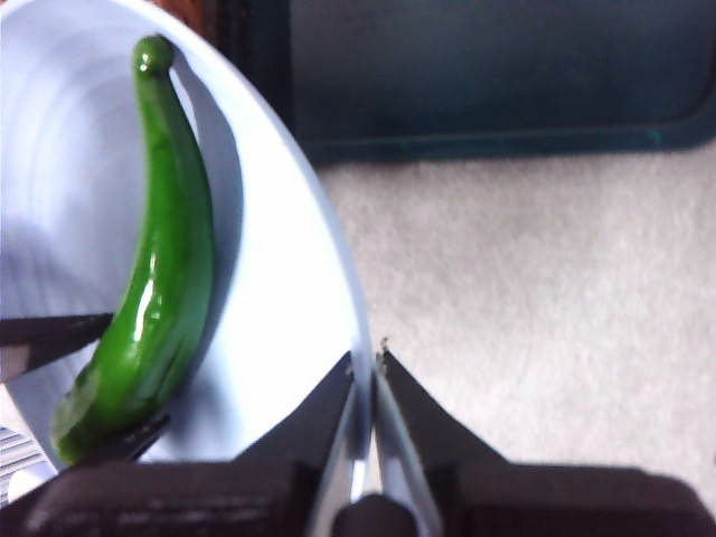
Judging from the image, how far is the whole pepper at (162, 281) from the spot at (483, 336), in millimetres? Reply in plain English.
Answer:
I'd say 154 mm.
Not the pixel distance, the real one: how far is the spot at (684, 191) from the spot at (544, 404), in millimetres? Reply in plain English.
Answer:
Best guess: 108 mm.
Measured from the camera, is the whole pepper at (162, 281) farther than the spot at (544, 404)?
Answer:
No.
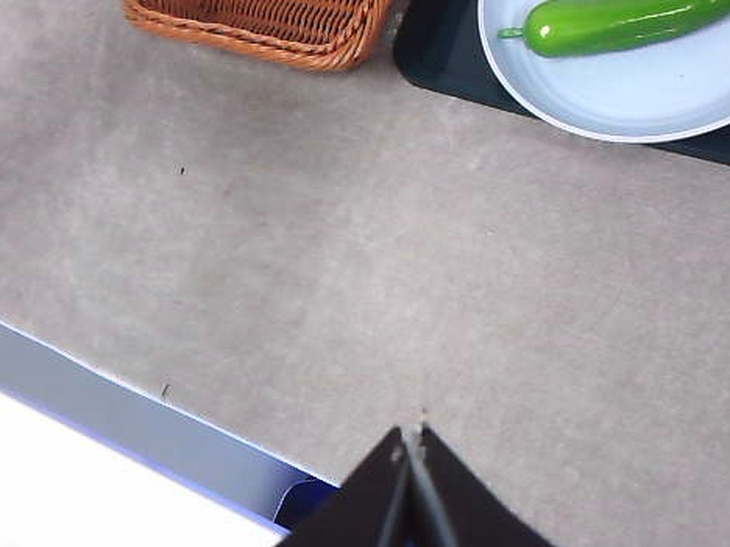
Judging from the image, how far is the plate at (710, 84) from the pepper at (648, 14), in millimetres? Reply in plain English.
Answer:
I'd say 53 mm.
Not the pixel distance, the real one: how far is the spot at (659, 181) from the spot at (306, 33), in millimetres? Reply in plain English.
Answer:
Best guess: 258 mm.
Measured from the camera, is the plate at (710, 84) farther than the spot at (31, 455)?
Answer:
No.
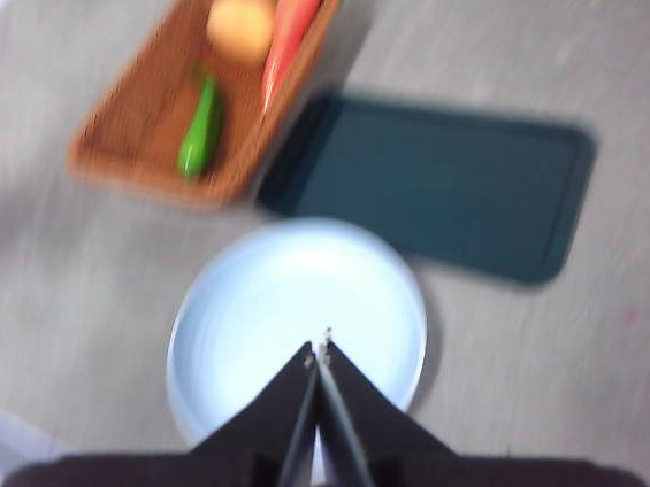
Judging from the image, how far is the plate at (288, 303) from the spot at (107, 219), in millimetres? Reply in plain English.
Answer:
I'd say 225 mm.
Not the pixel distance, the real one: how far is the spot at (257, 82) from the spot at (538, 115), in millimetres? Reply in plain English.
Answer:
Best guess: 286 mm.
Measured from the camera, is the spot at (257, 82) farther than the plate at (288, 303)?
Answer:
Yes.
